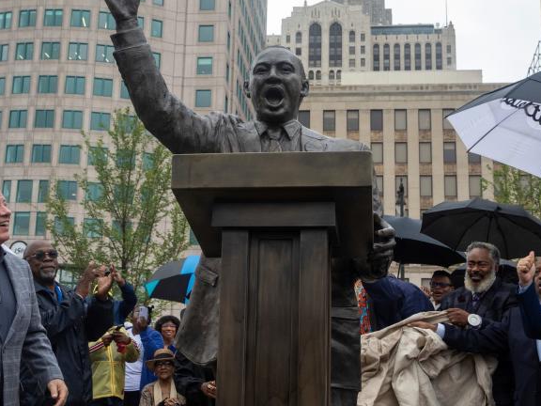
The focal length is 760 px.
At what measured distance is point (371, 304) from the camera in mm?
7645

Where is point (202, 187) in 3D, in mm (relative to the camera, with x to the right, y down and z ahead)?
(-223, -51, 2496)

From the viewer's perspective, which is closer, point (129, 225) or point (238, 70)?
point (129, 225)

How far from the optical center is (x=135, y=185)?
29.9m

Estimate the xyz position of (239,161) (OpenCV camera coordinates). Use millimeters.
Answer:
(-100, -138, 2497)

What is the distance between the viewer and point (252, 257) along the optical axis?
258cm

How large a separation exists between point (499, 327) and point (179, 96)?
5470 centimetres

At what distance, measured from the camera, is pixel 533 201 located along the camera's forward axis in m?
29.6

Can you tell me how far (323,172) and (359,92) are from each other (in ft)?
219

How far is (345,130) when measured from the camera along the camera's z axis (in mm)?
68526

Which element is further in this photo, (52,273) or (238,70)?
(238,70)

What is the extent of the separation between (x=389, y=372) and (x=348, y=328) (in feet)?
9.93

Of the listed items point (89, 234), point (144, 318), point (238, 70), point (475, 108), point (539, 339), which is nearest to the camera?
point (539, 339)

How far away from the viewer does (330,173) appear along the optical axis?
8.06ft

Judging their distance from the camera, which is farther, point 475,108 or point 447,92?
point 447,92

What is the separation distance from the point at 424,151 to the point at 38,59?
111 ft

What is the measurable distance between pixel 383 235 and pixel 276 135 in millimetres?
795

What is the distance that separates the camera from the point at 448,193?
6763 centimetres

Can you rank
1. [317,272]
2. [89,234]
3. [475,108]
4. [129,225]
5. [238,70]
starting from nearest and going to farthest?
[317,272] < [475,108] < [129,225] < [89,234] < [238,70]

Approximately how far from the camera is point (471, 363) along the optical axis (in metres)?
6.34

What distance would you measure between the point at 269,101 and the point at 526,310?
281 centimetres

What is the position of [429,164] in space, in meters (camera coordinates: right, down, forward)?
(14.46, -3.45, 68.06)

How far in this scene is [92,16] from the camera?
5981 centimetres
